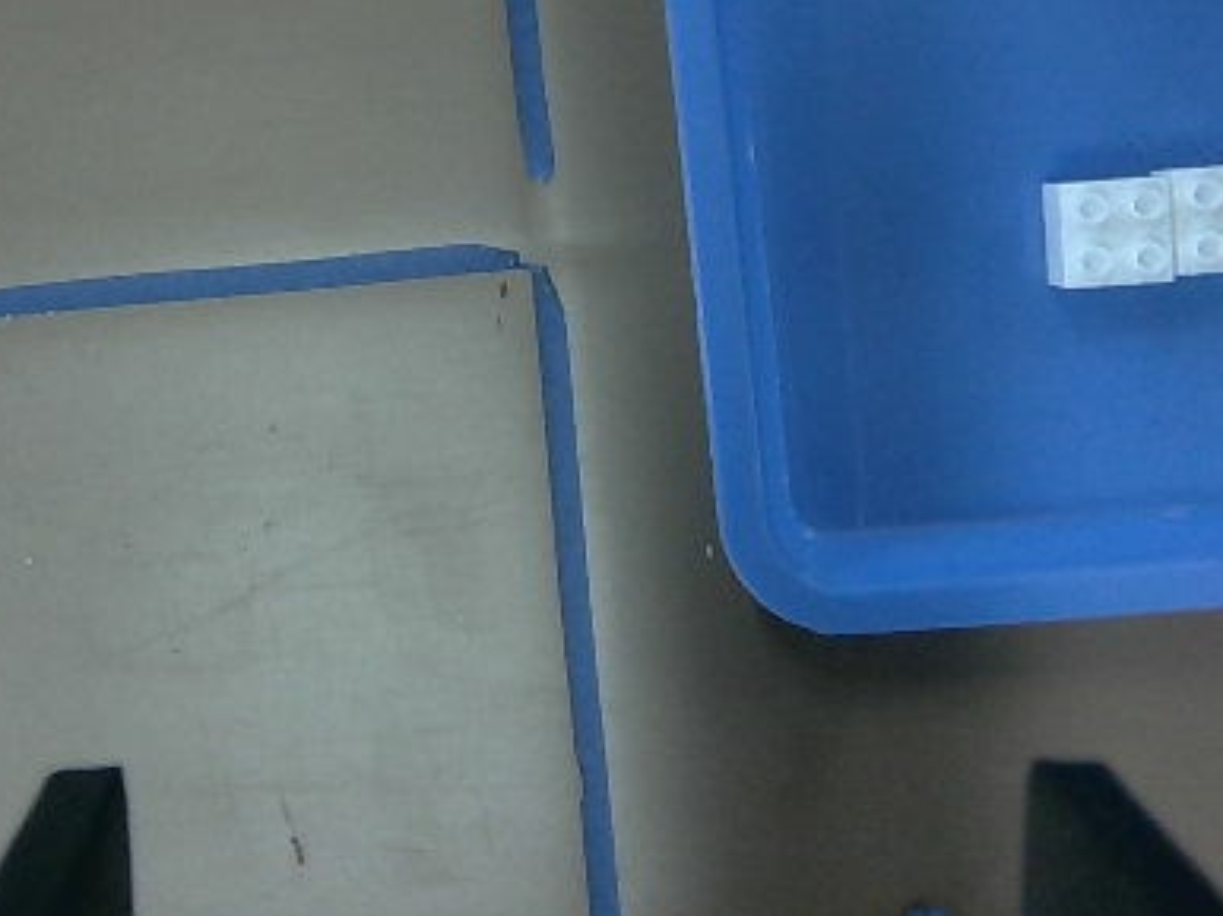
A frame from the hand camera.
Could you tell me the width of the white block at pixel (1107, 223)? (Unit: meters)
0.035
